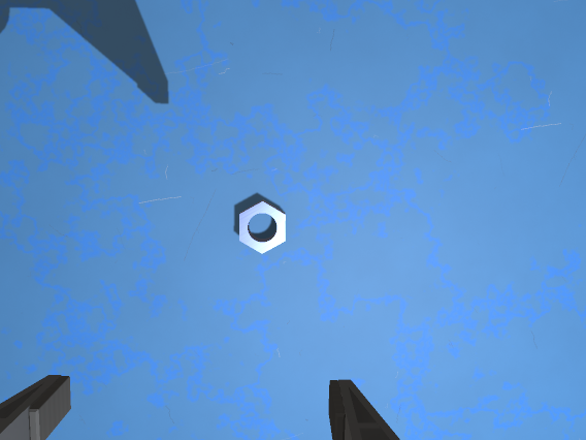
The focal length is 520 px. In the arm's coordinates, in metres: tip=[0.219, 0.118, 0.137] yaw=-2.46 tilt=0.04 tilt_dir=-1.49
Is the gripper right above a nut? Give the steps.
Nut: at (258, 242)
Spot straight below the gripper: (248, 245)
Error right in the image ≈ 0.007 m
Error up in the image ≈ 0.002 m
Image right, in the arm's axes = (cos(yaw), sin(yaw)) = (cos(-2.46), sin(-2.46)) = (-0.777, -0.630)
Image up, in the arm's axes = (-sin(yaw), cos(yaw)) = (0.630, -0.777)
Move = error right * image right + error up * image up = 0.007 * (-0.777, -0.630) + 0.002 * (0.630, -0.777) = (-0.004, -0.006) m
Goal = tip + move = (0.219, 0.118) + (-0.004, -0.006) = (0.215, 0.112) m
Length of the move = sqrt((-0.004)^2 + (-0.006)^2) = 0.007 m
Lined up (within 0.02 m)? 0.007 < 0.02, so yes
